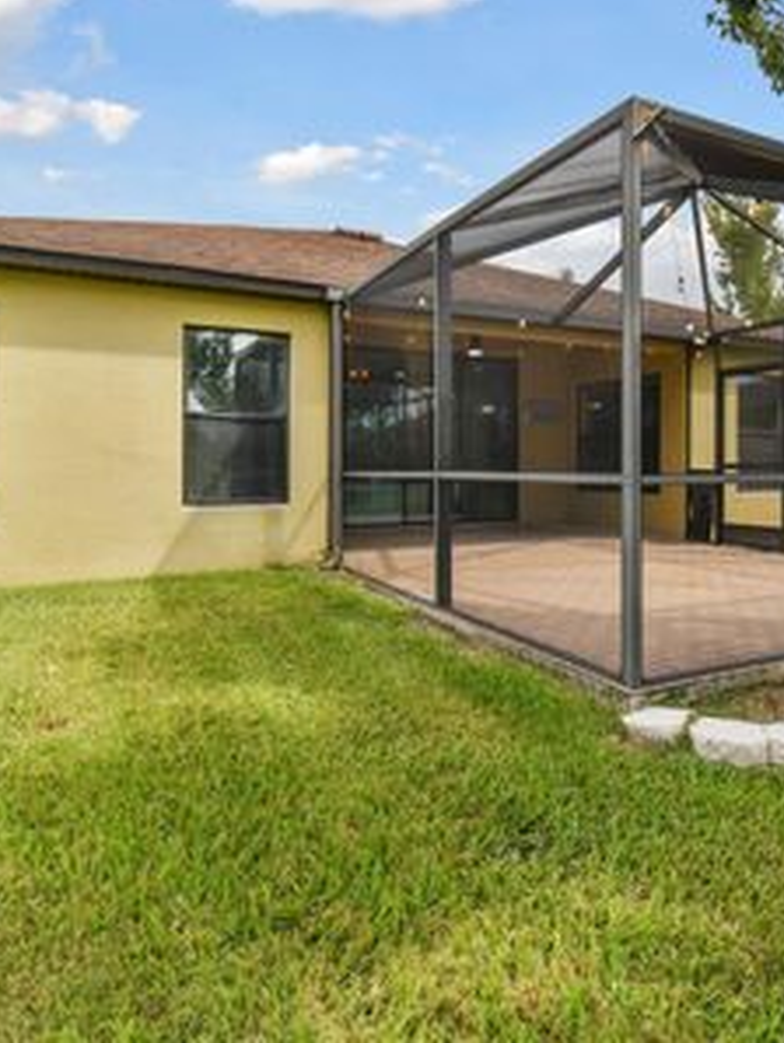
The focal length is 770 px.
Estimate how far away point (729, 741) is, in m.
3.13
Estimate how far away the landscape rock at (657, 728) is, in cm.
330.5
